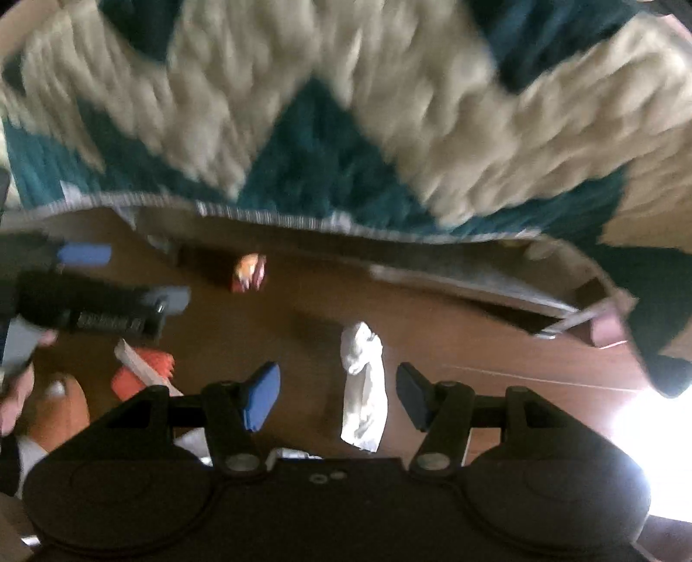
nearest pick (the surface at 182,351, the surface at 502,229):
The surface at 502,229
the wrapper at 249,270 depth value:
40.8 centimetres
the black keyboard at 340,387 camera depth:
Black keyboard not found
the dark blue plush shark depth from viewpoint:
No dark blue plush shark in view
